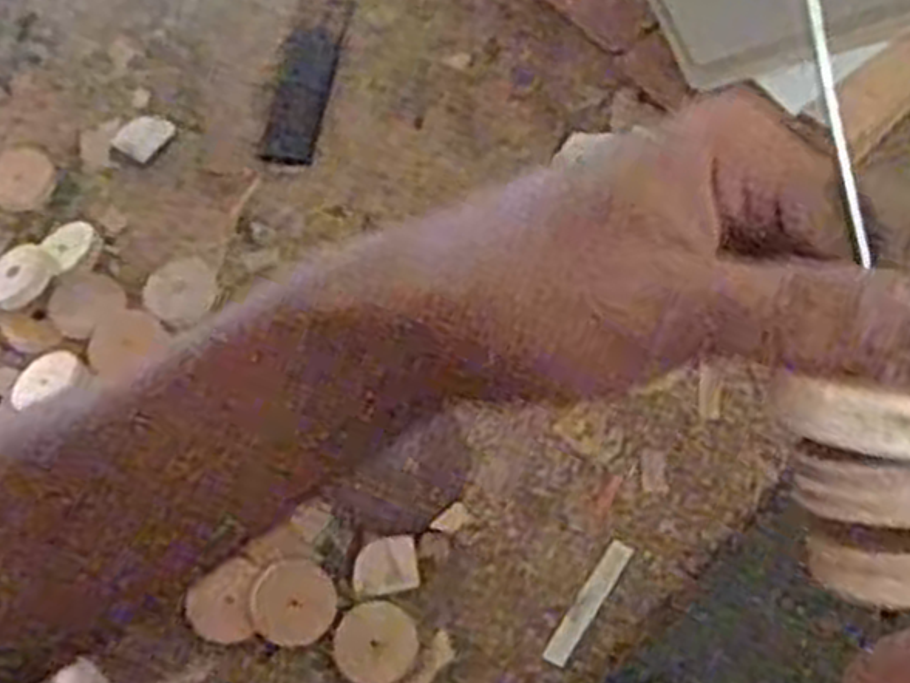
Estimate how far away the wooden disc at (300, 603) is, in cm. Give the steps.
Endpoints: (294, 558), (294, 649)
Physical size ≈ 5.7 cm
Size in pixels = 649 - 558 = 91 px
Focal length ≈ 1220 px
Depth = focal length * physical size / size in pixels = 1220 * 5.7 / 91 = 76.4 cm
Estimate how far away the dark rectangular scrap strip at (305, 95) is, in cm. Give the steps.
Endpoints: (321, 23), (284, 166)
Physical size ≈ 11.6 cm
Size in pixels = sqrt((321 - 284)^2 + (166 - 23)^2) = 148 px
Depth = focal length * physical size / size in pixels = 1220 * 11.6 / 148 = 95.6 cm
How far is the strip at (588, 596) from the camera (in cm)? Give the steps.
Endpoints: (625, 544), (549, 664)
Physical size ≈ 9.0 cm
Size in pixels = sqrt((625 - 549)^2 + (664 - 544)^2) = 142 px
Depth = focal length * physical size / size in pixels = 1220 * 9.0 / 142 = 77.3 cm
